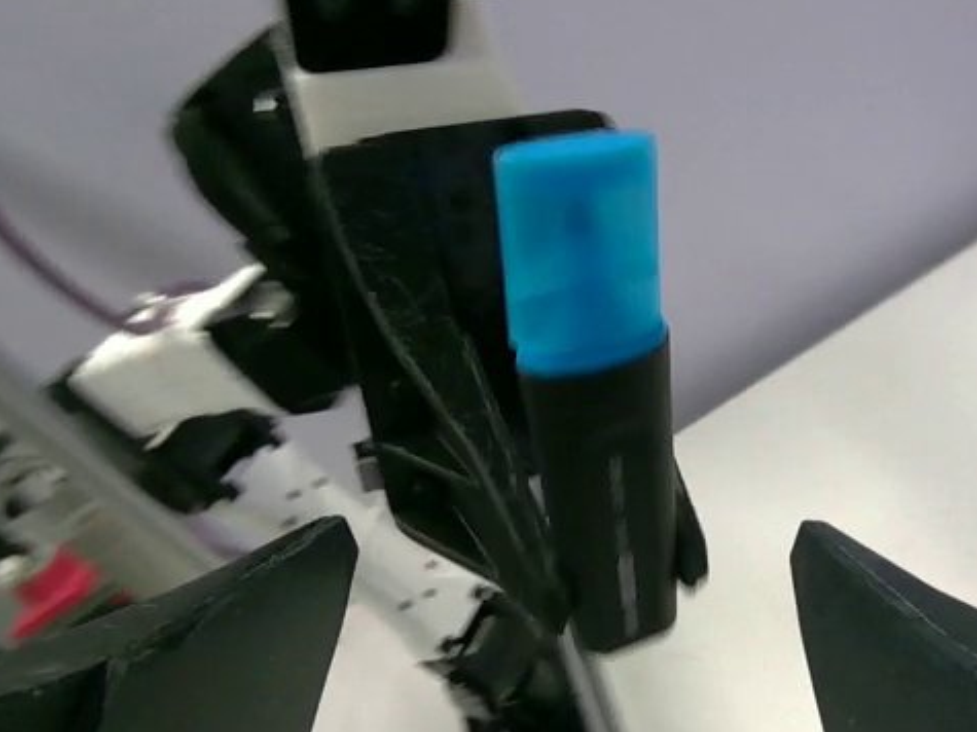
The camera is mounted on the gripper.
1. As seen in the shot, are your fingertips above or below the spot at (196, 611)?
above
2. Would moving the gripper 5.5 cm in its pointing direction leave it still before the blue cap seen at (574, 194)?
no
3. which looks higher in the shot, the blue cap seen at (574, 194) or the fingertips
the blue cap seen at (574, 194)
